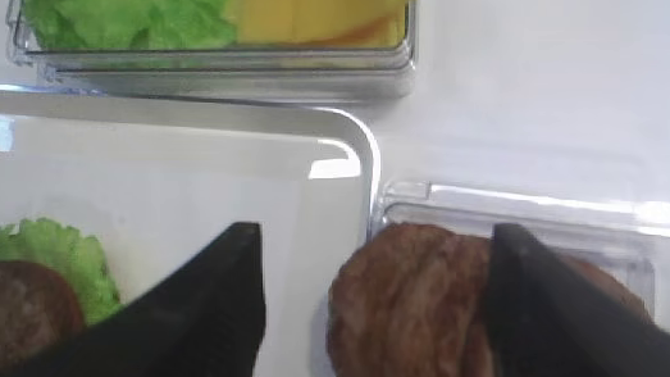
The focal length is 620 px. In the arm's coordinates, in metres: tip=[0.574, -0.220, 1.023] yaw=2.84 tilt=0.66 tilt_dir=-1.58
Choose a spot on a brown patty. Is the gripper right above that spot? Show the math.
Brown patty: at (22, 308)
Going straight down, the gripper lands at: (452, 307)
Error right in the picture ~ -0.198 m
Error up in the picture ~ -0.001 m
Picture right, in the arm's axes = (cos(yaw), sin(yaw)) = (cos(2.84), sin(2.84)) = (-0.955, 0.297)
Picture up, in the arm's axes = (-sin(yaw), cos(yaw)) = (-0.297, -0.955)
Move = error right * picture right + error up * picture up = -0.198 * (-0.955, 0.297) + (-0.001) * (-0.297, -0.955) = (0.189, -0.058) m
Target = tip + move = (0.574, -0.220) + (0.189, -0.058) = (0.763, -0.278) m
Distance to move = sqrt(0.189**2 + (-0.058)**2) = 0.198 m
Lined up (within 0.02 m)? 0.198 >= 0.02, so no
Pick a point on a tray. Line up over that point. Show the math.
Tray: at (150, 173)
Going straight down, the gripper lands at: (452, 307)
Error right in the picture ~ -0.170 m
Error up in the picture ~ 0.071 m
Picture right, in the arm's axes = (cos(yaw), sin(yaw)) = (cos(2.84), sin(2.84)) = (-0.955, 0.297)
Picture up, in the arm's axes = (-sin(yaw), cos(yaw)) = (-0.297, -0.955)
Move = error right * picture right + error up * picture up = -0.170 * (-0.955, 0.297) + 0.071 * (-0.297, -0.955) = (0.141, -0.118) m
Target = tip + move = (0.574, -0.220) + (0.141, -0.118) = (0.715, -0.338) m
Distance to move = sqrt(0.141**2 + (-0.118)**2) = 0.184 m
Lined up before moving (within 0.02 m)? 0.184 >= 0.02, so no
